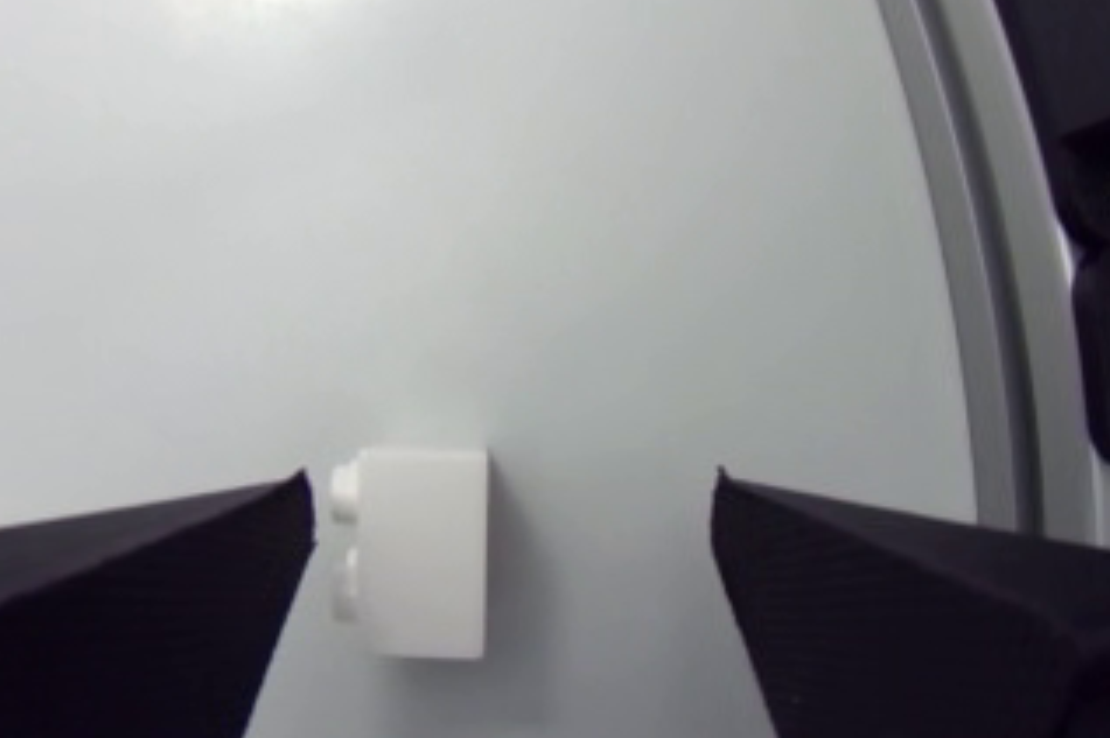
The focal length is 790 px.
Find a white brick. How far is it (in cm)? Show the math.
Position in the image: (414, 550)
Opposite edges: (344, 554), (488, 554)
Size in the image = 488 - 344 = 144 px
Real size ≈ 2.1 cm
Depth = focal length · real size / size in the image = 790 · 2.1 / 144 = 11.5 cm
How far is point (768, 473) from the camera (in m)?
0.145
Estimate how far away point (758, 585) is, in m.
0.093
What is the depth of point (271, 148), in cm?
15.0
